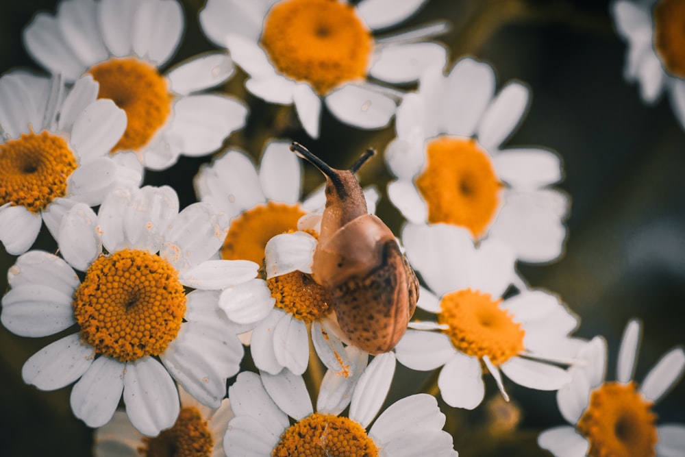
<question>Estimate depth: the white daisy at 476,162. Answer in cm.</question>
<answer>10.1</answer>
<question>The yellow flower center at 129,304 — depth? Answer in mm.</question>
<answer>78</answer>
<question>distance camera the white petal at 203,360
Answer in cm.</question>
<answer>7.7</answer>
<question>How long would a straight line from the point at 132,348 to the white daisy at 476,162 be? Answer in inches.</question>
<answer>1.6</answer>
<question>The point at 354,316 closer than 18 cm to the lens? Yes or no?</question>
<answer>Yes</answer>
